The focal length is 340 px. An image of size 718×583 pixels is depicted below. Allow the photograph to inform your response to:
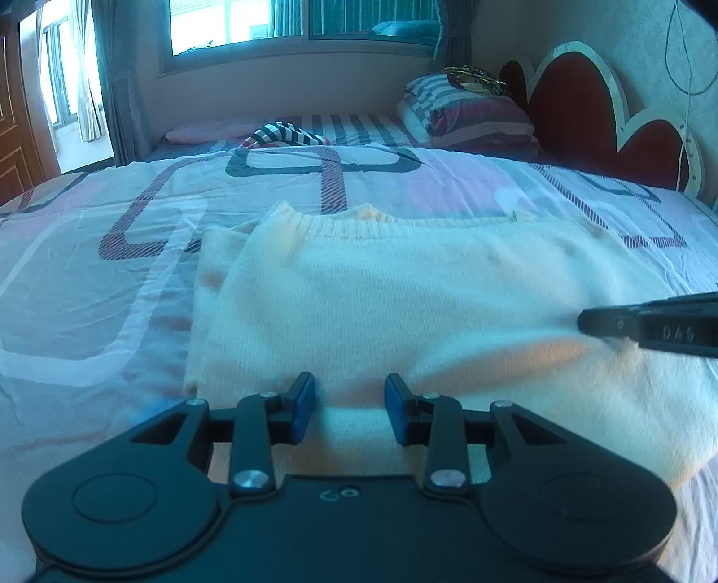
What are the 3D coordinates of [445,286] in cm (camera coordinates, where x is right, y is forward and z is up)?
(6.2, 21.3, 1.1)

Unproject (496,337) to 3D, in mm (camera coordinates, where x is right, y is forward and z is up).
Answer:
(84, 178, -20)

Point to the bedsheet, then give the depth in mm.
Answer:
(112, 278), 231 mm

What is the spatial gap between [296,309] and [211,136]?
1.588 m

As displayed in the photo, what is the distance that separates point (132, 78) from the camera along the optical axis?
1257 millimetres

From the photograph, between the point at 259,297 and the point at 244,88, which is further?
the point at 244,88

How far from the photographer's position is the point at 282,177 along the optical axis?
1.186 ft

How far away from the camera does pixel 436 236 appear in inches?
10.18

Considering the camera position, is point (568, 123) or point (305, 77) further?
point (305, 77)

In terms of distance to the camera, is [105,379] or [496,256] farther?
[496,256]

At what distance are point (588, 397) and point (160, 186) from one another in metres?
0.483

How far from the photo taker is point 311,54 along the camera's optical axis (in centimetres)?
145.1

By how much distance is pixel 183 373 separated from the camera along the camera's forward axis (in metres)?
0.169

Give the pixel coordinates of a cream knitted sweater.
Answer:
(404, 305)

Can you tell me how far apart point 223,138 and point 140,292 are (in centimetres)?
147.5

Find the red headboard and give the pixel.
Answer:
(601, 112)

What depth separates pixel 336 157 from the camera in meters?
0.406

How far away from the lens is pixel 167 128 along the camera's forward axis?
5.104 ft

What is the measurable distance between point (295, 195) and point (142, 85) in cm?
193.8

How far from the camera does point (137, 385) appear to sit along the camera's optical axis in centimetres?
16.0
